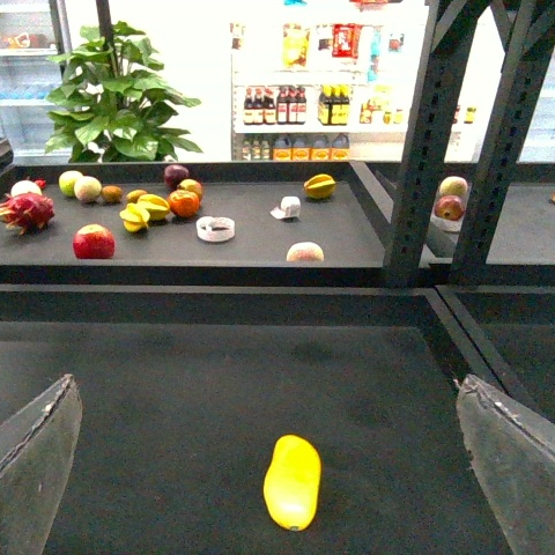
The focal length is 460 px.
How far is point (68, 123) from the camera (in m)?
2.117
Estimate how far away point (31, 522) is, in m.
0.081
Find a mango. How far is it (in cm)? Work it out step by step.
Location: (293, 481)
Endpoints: (286, 529), (297, 436)
Size in the image = √((297 − 286)² + (529 − 436)²) = 94 px
Physical size ≈ 10.7 cm
Depth = focal length × physical size / size in the image = 460 × 10.7 / 94 = 52.4 cm
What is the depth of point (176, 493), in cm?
55.6
